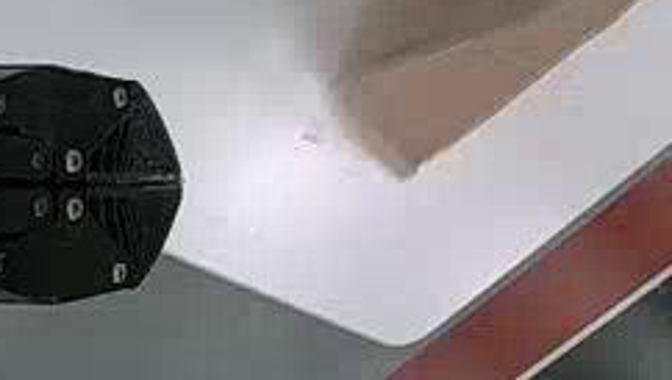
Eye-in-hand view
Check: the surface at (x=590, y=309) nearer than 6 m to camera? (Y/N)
Y
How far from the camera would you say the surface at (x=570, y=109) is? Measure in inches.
Estimated at 19.8 in.
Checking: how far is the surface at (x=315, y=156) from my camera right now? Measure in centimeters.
The depth is 44.5 cm.
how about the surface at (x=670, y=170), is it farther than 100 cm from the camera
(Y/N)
Y
